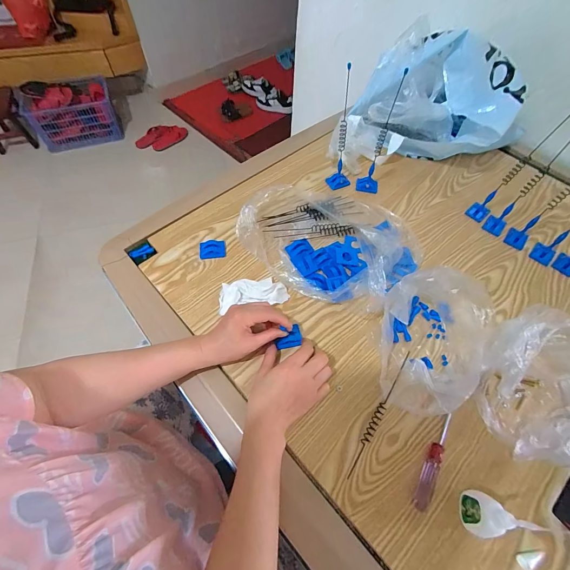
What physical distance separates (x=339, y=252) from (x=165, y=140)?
1916 millimetres

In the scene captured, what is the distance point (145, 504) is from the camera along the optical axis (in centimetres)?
33.9

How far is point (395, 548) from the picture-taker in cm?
34.0

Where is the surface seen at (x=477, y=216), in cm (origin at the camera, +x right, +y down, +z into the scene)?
(38.8, -13.9, 61.0)

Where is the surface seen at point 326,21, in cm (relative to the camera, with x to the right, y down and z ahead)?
(16.3, -104.0, 119.2)

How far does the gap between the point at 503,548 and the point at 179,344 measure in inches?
17.91

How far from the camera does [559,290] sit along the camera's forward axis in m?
0.533

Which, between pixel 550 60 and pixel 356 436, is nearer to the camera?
pixel 356 436

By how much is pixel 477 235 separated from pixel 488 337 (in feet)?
0.794

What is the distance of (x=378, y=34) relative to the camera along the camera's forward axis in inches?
47.32

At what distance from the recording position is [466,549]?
0.344 m

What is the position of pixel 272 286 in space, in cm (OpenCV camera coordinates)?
(-2.1, 0.3, 49.2)

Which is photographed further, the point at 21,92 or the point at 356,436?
the point at 21,92

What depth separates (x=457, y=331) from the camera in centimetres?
47.2

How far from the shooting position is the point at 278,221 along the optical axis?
1.866ft

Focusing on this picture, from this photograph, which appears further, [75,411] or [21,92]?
[21,92]

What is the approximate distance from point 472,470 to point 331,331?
0.248 metres

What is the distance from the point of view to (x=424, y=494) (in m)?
0.367

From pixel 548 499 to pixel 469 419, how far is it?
0.364ft

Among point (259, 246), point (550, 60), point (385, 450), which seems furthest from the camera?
point (550, 60)

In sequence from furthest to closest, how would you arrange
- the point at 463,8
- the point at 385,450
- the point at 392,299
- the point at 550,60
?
the point at 463,8 > the point at 550,60 > the point at 392,299 > the point at 385,450

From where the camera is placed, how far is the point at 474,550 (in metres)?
0.343

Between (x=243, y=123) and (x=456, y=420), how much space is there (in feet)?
7.681
